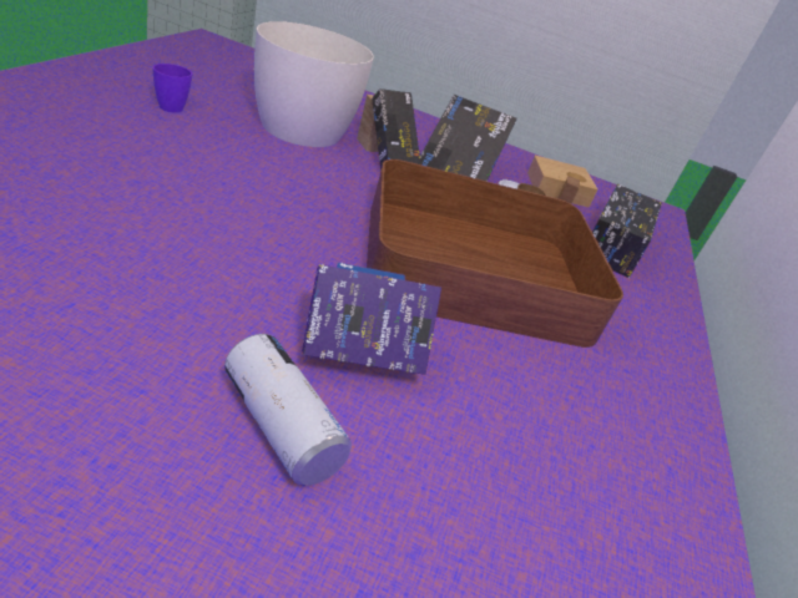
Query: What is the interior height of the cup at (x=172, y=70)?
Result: 2 inches
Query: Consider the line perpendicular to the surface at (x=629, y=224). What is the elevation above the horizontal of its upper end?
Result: 88°
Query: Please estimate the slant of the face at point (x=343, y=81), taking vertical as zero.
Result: 2°
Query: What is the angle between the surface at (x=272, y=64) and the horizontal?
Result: 88°
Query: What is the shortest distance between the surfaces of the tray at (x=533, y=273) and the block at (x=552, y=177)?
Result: 7 inches
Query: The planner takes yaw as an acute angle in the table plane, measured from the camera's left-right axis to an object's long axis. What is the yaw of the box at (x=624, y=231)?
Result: 63°
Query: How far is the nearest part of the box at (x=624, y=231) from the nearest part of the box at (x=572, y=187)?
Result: 2 inches
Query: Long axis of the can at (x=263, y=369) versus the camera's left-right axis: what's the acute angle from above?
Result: 54°
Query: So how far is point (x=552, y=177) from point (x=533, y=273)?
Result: 12 inches
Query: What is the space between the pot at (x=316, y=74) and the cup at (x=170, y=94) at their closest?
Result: 4 inches
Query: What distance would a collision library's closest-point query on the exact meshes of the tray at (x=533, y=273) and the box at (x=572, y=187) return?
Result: 6 inches
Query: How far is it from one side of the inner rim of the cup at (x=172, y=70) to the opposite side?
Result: 2 inches
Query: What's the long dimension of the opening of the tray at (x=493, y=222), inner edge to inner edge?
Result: 12 inches
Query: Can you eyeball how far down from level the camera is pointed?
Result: 34°
